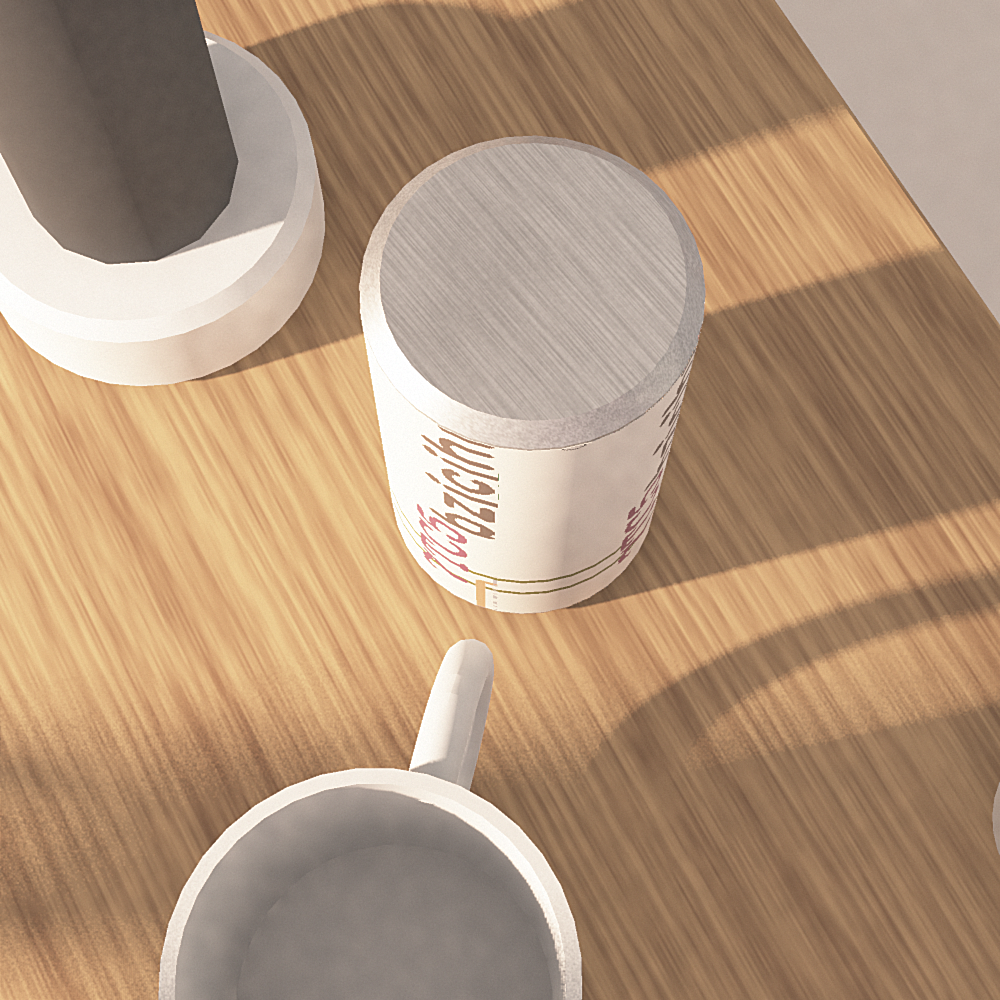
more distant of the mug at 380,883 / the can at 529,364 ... the mug
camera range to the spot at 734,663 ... 17.2 inches
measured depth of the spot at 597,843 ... 16.6 inches
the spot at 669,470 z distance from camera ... 17.8 inches
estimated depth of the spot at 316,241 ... 18.0 inches
